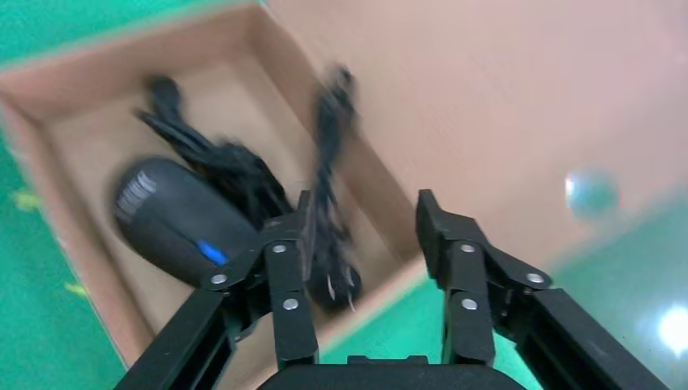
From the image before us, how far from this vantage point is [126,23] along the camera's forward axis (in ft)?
1.09

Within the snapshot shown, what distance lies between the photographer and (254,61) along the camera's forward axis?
33.9cm

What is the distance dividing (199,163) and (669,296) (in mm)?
493

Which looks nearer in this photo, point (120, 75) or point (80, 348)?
point (80, 348)

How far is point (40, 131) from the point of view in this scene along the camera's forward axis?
0.886ft

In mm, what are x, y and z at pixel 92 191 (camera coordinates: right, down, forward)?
(-193, -6, 266)

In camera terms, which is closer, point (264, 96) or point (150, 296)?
point (150, 296)

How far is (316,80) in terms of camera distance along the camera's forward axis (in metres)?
0.28

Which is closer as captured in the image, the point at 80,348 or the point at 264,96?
the point at 80,348

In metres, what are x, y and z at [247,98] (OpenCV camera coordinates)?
(-0.092, -0.092, 0.326)

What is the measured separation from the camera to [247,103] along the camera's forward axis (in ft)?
1.06

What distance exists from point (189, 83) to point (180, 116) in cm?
4.6

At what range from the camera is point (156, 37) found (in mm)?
276

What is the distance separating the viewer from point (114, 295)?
0.22m

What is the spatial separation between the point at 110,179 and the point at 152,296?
9.8 cm

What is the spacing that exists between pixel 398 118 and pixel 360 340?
17.0 cm

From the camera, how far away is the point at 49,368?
8.39 inches

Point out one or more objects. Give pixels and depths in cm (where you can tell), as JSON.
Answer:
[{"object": "mouse", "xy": [175, 223], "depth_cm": 21.7}, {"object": "wire", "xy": [328, 153]}]
